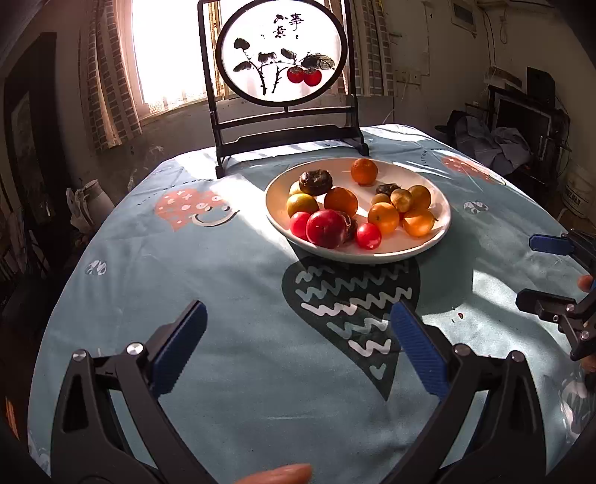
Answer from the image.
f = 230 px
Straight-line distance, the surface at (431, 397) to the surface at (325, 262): 172 millimeters.
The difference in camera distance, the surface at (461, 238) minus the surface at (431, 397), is 127 millimeters.
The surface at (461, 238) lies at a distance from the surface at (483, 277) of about 70 millimeters.
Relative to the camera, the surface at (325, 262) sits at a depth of 244 millimeters.
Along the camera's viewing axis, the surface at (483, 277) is 192 millimeters out.
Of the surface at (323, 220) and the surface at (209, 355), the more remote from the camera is the surface at (323, 220).
